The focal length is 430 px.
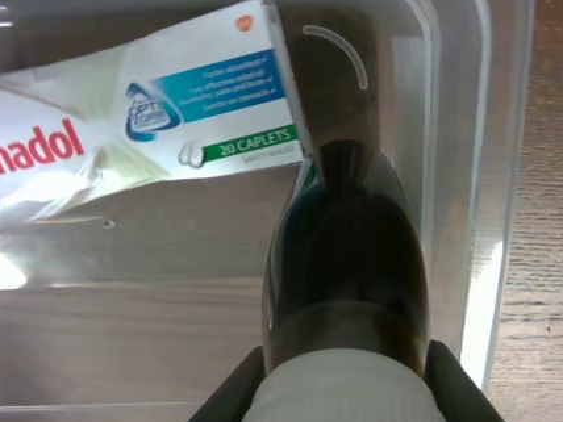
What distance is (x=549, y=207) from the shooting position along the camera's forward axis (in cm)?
16.7

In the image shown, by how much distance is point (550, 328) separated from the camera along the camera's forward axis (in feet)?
0.616

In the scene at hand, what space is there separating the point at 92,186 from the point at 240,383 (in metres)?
0.097

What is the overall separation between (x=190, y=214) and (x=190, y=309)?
4.9cm

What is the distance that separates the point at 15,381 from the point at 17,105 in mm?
165

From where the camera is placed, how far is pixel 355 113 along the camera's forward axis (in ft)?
0.529

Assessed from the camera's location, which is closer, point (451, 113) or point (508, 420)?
point (451, 113)

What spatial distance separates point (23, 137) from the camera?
0.142 metres

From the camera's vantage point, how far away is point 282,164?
13.6cm

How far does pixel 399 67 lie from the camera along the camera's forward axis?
0.497 feet

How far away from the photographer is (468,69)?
5.81 inches

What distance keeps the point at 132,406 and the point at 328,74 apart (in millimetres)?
197

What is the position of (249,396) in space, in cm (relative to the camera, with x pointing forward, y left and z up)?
(7.1, 0.5, -3.1)

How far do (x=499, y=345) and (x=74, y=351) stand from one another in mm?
210

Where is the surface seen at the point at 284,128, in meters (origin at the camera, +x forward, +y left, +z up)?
(0.130, -0.001, 0.025)

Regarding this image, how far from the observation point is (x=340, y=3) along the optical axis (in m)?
0.142

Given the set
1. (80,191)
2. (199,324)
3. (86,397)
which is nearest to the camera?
(80,191)

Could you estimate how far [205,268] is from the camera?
0.645 feet

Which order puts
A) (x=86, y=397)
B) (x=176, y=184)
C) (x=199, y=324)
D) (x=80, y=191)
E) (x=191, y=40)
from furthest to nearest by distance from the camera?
1. (x=86, y=397)
2. (x=199, y=324)
3. (x=176, y=184)
4. (x=80, y=191)
5. (x=191, y=40)

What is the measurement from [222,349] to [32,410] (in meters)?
0.116

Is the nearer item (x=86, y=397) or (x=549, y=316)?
(x=549, y=316)

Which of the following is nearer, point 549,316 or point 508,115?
point 508,115

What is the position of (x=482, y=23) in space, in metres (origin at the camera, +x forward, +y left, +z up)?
(0.141, -0.070, 0.066)
